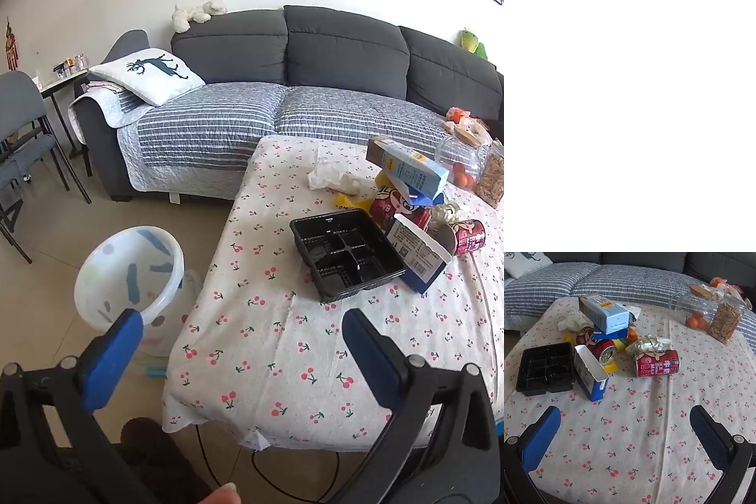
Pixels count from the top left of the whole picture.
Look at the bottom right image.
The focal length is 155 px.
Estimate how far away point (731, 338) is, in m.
0.473
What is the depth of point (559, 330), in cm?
39.2
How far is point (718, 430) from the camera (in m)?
0.073
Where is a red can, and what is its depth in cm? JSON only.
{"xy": [658, 363], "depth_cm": 28.2}
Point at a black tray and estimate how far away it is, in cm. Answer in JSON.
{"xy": [546, 368], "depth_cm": 27.3}
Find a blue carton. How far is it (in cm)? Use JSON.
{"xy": [590, 377], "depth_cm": 23.9}
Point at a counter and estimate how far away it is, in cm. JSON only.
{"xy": [650, 412], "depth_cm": 25.8}
